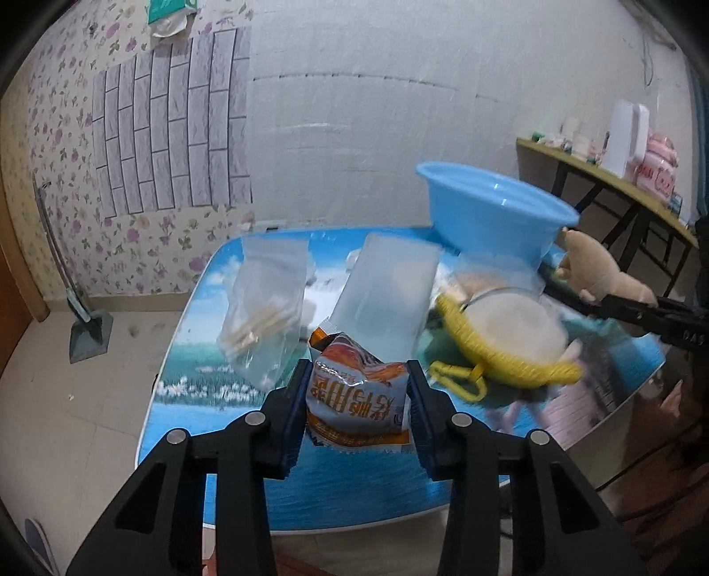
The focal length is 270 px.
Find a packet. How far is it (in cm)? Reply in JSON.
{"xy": [358, 402], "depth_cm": 9.2}
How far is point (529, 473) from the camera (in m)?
0.05
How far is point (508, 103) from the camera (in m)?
0.65
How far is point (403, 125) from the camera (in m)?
0.69
